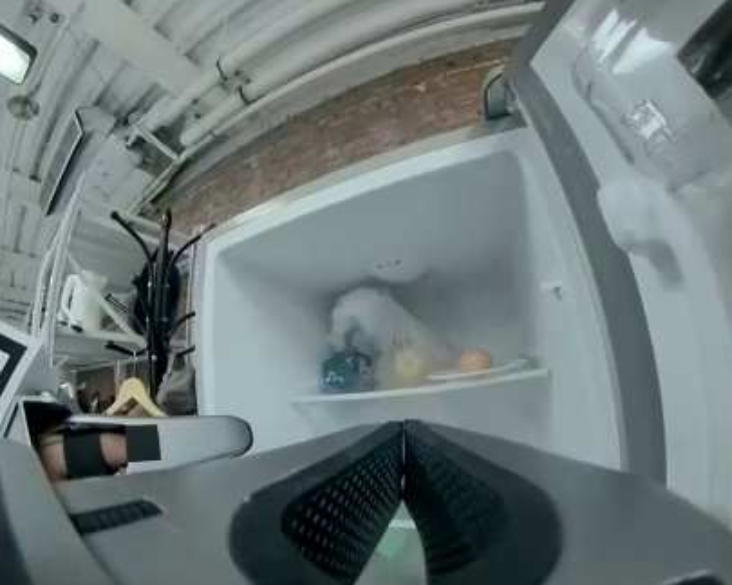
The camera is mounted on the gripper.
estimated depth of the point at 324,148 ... 111.6 cm
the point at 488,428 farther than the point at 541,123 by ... 38.2 cm
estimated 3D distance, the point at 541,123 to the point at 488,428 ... 59.2 cm
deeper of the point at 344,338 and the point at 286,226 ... the point at 344,338
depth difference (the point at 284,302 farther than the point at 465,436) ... 41.3 cm
